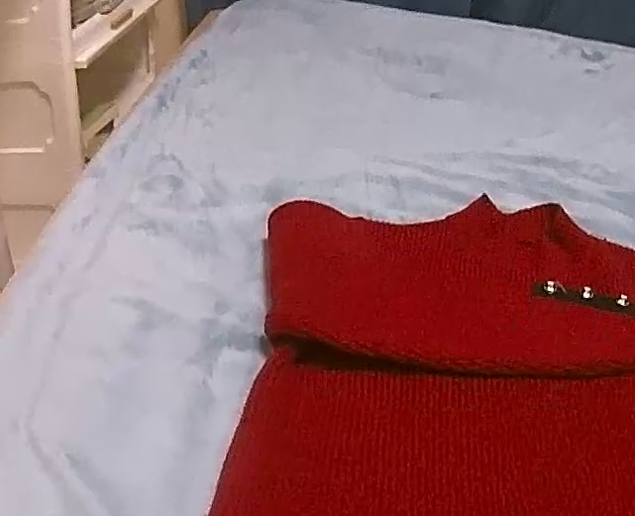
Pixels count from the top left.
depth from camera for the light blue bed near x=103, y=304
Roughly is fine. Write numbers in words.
Six hundred three millimetres.
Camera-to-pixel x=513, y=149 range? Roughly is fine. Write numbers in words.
Nine hundred twenty-six millimetres.
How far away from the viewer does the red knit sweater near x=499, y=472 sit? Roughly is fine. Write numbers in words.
Four hundred sixty-five millimetres.
